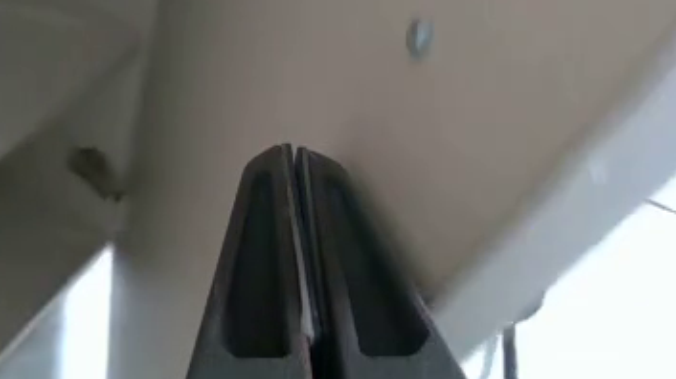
(1) Find the distance between pixel (646, 268) and the camera.
Solution: 121.6 cm or so.
(2) ok so pixel (625, 297) and pixel (81, 148), which one is further away from the camera in this shot
Solution: My answer is pixel (625, 297).
(3) Find which of pixel (127, 83) and pixel (104, 205) lies farther from the camera.
Solution: The more distant is pixel (104, 205).
(4) Compute the depth of pixel (62, 58) in camera coordinates.
Solution: About 45.8 cm from the camera.
(5) how far away is pixel (636, 276) from the camera in this shot
Solution: Roughly 119.4 cm from the viewpoint.
